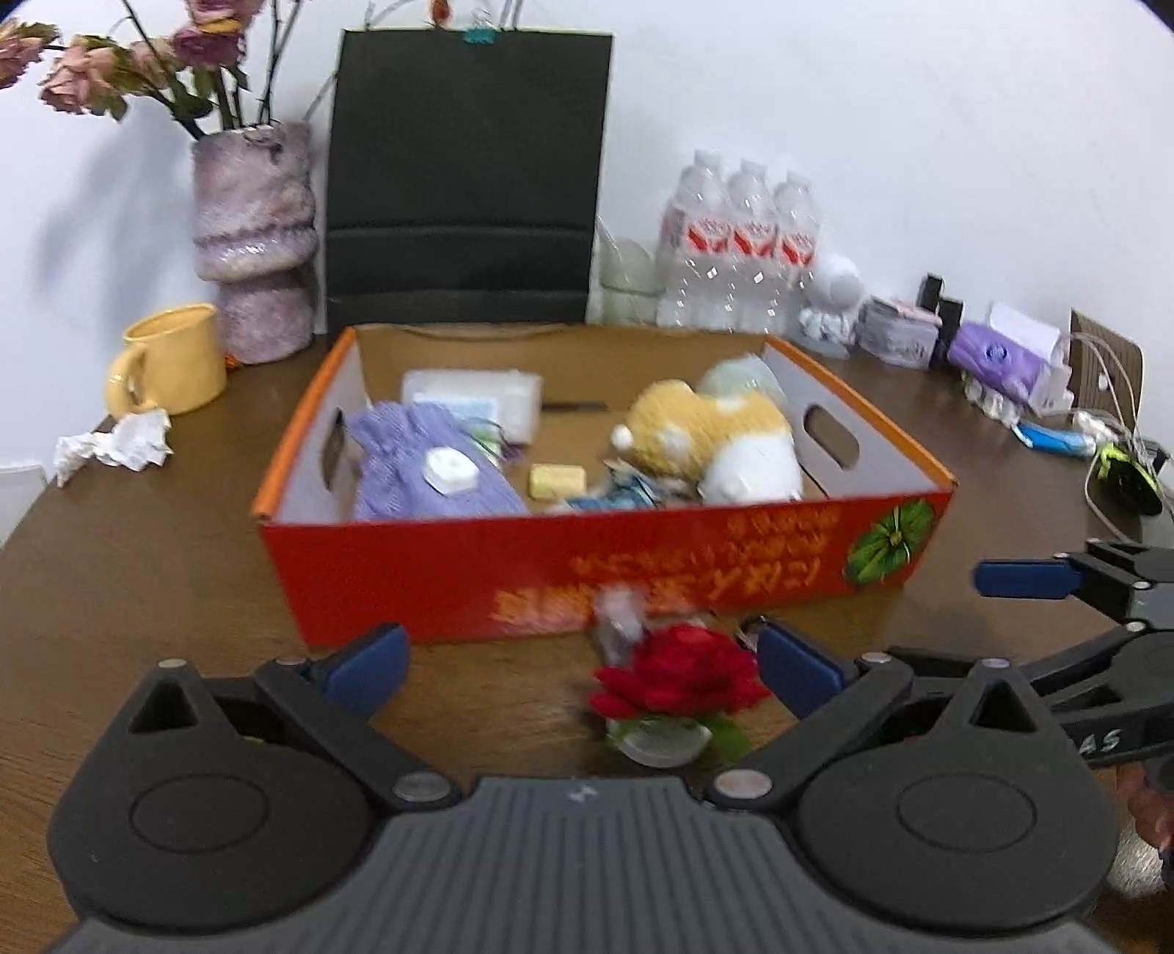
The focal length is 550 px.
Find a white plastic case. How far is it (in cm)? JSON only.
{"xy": [478, 390], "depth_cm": 33.2}
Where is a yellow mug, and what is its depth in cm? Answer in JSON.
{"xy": [173, 360], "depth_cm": 35.7}
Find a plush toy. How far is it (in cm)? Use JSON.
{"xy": [720, 441], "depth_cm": 31.5}
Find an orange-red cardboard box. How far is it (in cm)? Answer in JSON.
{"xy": [734, 569], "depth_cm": 23.5}
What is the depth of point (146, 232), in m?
0.443
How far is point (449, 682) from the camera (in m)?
0.213
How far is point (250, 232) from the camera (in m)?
0.392
